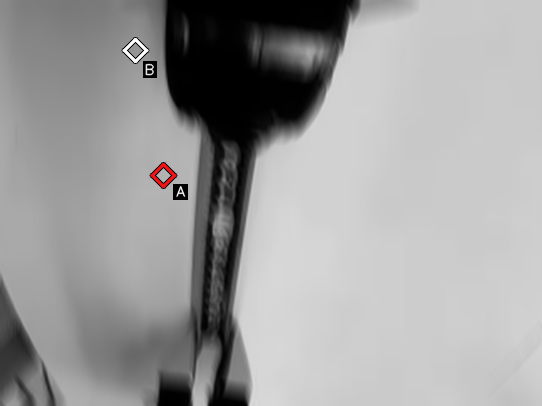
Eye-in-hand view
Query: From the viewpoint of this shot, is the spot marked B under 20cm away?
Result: Yep.
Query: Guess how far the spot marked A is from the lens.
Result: 18.1cm.
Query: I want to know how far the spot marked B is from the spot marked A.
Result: 6.7cm.
